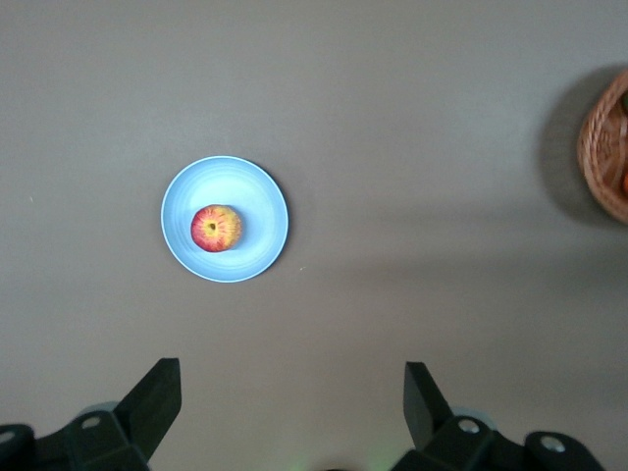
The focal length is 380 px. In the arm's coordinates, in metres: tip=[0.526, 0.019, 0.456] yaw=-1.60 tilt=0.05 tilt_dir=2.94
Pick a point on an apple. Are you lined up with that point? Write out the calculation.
Apple: pixel (217, 225)
Going straight down, the gripper lands at: (313, 239)
Offset right in the picture ≈ -0.139 m
Offset up in the picture ≈ 0.031 m
Picture right, in the arm's axes = (cos(yaw), sin(yaw)) = (cos(-1.60), sin(-1.60)) = (-0.029, -1.000)
Picture up, in the arm's axes = (-sin(yaw), cos(yaw)) = (1.000, -0.029)
Move = offset right * picture right + offset up * picture up = -0.139 * (-0.029, -1.000) + 0.031 * (1.000, -0.029) = (0.035, 0.138) m
Goal = tip + move = (0.526, 0.019) + (0.035, 0.138) = (0.561, 0.157) m
Length of the move = sqrt(0.035^2 + 0.138^2) = 0.142 m
Lined up (within 0.02 m)? 0.142 >= 0.02, so no
